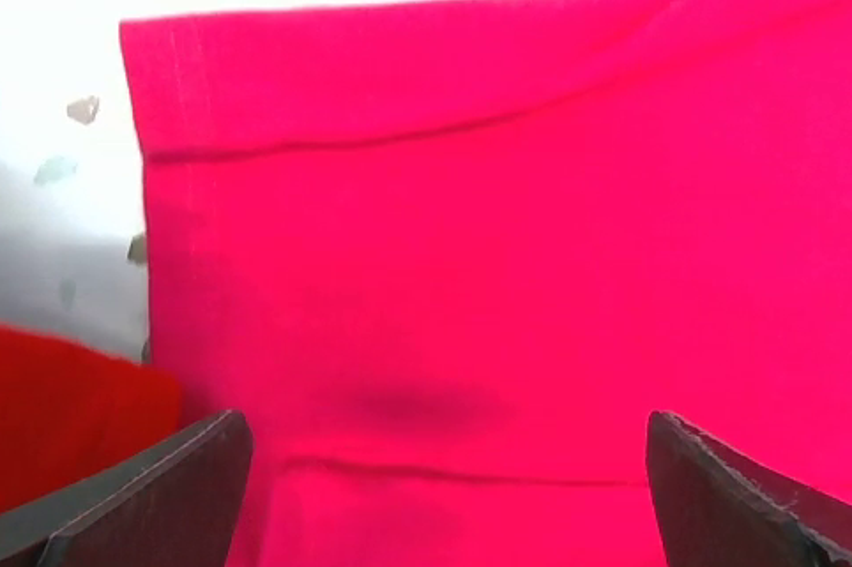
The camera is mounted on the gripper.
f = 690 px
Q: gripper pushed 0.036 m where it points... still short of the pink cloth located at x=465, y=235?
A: yes
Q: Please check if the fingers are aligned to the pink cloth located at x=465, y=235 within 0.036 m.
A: yes
